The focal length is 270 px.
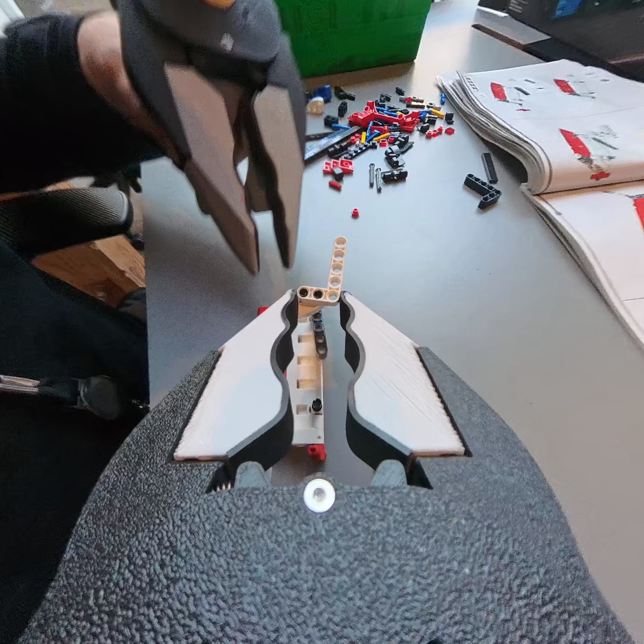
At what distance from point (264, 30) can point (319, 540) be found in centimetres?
22.6

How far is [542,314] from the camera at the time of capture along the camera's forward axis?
19.4cm

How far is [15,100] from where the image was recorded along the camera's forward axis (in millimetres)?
200

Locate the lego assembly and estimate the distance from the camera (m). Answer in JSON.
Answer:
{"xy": [310, 379], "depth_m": 0.174}

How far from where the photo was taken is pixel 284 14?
0.348 metres

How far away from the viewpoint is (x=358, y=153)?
0.307 metres

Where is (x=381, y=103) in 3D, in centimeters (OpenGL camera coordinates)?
(7.7, 28.4, -35.1)

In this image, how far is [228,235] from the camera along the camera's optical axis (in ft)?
0.487

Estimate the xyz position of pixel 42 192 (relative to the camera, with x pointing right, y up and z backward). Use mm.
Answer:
(-310, 144, -299)

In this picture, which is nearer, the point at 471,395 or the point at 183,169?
the point at 471,395

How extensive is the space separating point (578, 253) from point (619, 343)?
0.247ft

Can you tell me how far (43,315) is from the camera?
0.175m

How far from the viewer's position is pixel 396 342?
98 millimetres

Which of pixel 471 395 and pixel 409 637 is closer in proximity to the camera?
pixel 409 637

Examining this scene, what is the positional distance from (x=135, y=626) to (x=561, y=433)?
0.667 feet

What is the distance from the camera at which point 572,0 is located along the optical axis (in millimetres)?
396

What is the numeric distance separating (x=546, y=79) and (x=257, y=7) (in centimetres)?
40.7

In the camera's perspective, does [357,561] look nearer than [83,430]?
Yes
